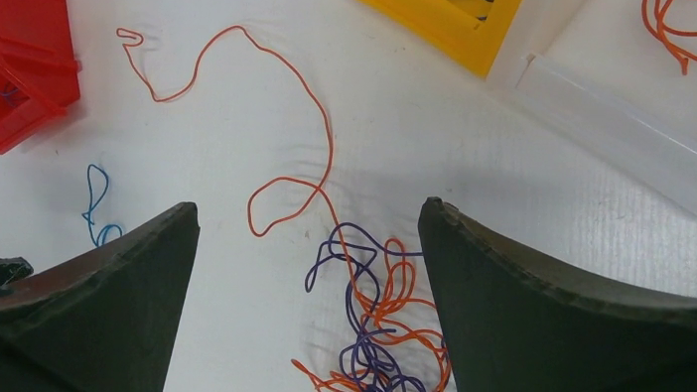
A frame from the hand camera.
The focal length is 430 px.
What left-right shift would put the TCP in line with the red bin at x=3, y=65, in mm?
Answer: 262 mm left.
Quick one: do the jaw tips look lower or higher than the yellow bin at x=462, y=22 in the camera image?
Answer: Lower.
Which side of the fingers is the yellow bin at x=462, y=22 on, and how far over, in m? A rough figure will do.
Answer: 0.08 m right.
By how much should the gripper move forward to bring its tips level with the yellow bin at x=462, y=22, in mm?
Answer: Approx. 105 mm.
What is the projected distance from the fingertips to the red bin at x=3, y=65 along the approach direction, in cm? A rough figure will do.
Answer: Approx. 21 cm.
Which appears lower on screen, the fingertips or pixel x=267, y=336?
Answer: Pixel x=267, y=336.
